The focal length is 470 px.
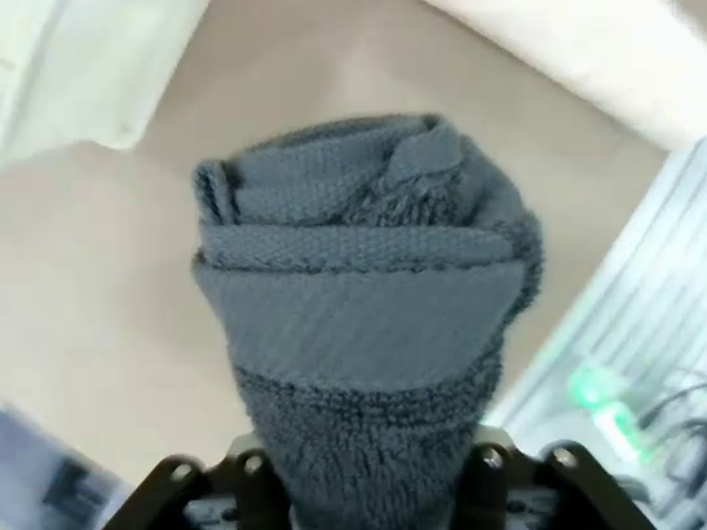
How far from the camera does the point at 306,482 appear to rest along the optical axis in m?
0.099

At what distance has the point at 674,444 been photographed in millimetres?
485

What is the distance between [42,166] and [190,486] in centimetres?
30.6

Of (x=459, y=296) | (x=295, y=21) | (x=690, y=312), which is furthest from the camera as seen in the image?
(x=690, y=312)

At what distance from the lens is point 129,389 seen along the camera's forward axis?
0.352m

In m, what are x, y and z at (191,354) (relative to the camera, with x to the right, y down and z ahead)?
(-0.122, 0.067, 0.337)

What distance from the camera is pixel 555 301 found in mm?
306

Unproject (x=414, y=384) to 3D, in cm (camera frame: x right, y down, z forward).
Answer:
(1.2, 2.3, 8.8)

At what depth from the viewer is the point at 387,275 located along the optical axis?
0.264 ft

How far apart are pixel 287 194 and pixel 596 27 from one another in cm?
19.8

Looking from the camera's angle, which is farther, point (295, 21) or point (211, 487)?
point (295, 21)

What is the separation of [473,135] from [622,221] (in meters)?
0.122

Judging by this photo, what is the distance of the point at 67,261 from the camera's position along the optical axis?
1.044 ft

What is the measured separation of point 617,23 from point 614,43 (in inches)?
0.41

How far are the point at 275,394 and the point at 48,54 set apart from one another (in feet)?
0.558

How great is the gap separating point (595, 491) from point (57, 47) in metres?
0.239

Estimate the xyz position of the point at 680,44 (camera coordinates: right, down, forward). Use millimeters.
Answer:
(175, -120, 189)

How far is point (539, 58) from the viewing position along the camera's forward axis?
0.723 feet

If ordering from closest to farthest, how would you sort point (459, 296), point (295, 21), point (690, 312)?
point (459, 296)
point (295, 21)
point (690, 312)

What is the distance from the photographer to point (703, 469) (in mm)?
499

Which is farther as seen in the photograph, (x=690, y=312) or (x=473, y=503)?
(x=690, y=312)

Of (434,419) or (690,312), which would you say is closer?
(434,419)

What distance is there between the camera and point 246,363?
94 mm
